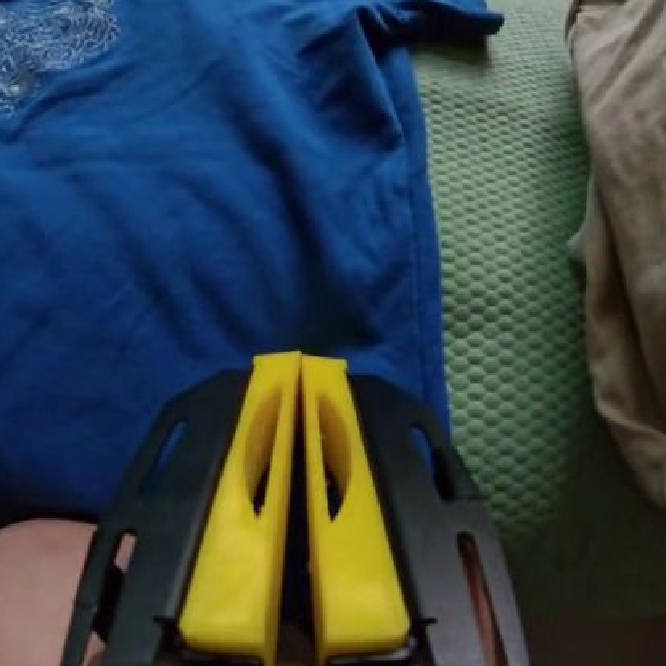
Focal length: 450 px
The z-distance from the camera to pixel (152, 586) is 0.060 meters.
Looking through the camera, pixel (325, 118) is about 0.263 meters away.
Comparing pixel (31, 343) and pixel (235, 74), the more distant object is pixel (235, 74).
